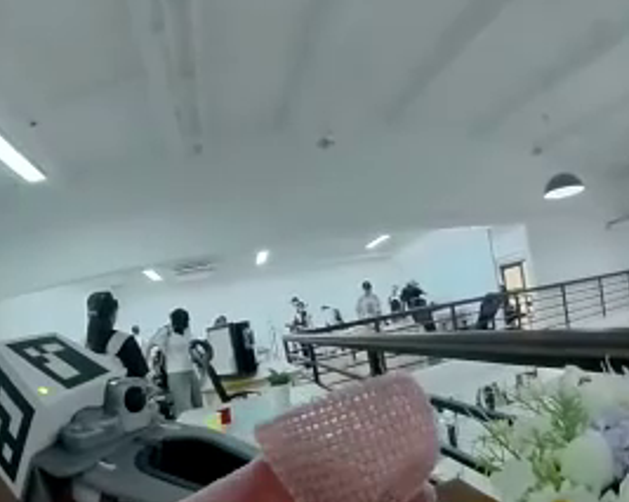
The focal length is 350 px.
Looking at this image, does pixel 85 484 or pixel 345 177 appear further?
pixel 345 177

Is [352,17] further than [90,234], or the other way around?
[90,234]

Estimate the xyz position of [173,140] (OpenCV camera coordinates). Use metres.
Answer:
(-1.593, -1.283, 4.036)

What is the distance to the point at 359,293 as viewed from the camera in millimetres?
5867

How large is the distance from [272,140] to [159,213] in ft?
5.454

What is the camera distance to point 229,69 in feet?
11.165

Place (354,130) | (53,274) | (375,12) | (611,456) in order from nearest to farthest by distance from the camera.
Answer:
(611,456), (375,12), (53,274), (354,130)

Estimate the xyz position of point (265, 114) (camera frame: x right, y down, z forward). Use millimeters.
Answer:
(-584, -1601, 4221)

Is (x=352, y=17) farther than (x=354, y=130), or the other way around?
(x=354, y=130)

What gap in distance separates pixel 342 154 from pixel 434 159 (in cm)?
138.6

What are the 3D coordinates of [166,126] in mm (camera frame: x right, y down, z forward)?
(-1565, -1354, 3752)

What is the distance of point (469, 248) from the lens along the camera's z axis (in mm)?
6113

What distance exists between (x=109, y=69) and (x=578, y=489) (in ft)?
12.393

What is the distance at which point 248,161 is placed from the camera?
459.8 centimetres

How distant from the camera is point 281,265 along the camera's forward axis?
5.770 m

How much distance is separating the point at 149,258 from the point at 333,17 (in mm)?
3271

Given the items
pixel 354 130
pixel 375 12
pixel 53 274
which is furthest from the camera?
pixel 354 130

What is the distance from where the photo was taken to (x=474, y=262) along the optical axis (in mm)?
6099

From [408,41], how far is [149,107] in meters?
2.610

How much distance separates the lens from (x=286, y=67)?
3.539 metres

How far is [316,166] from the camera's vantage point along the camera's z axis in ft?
15.689

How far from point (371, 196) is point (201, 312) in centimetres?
311.7

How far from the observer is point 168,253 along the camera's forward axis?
14.303ft
